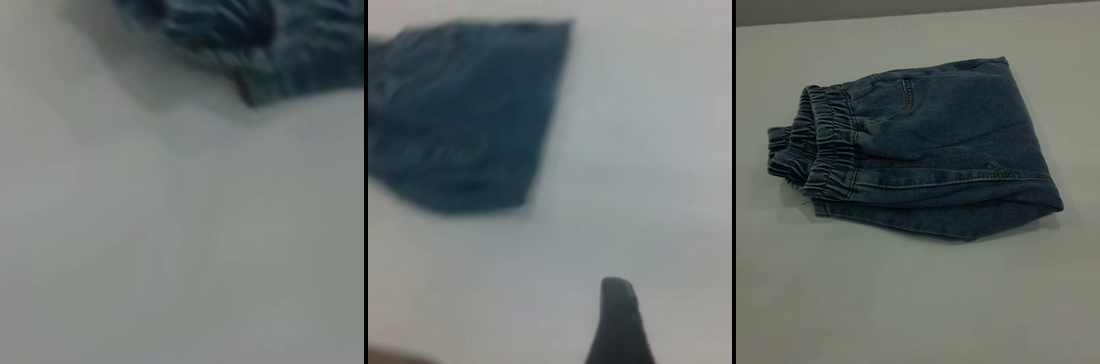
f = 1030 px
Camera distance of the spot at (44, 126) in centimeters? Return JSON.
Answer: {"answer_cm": 44.6}
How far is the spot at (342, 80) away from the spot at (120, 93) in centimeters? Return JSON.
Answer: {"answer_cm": 9.9}
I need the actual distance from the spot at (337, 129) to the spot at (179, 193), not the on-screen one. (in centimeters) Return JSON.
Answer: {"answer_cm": 7.7}
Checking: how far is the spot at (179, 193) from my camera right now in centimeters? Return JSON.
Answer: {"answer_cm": 43.8}
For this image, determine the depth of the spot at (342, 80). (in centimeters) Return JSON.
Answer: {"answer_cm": 46.3}
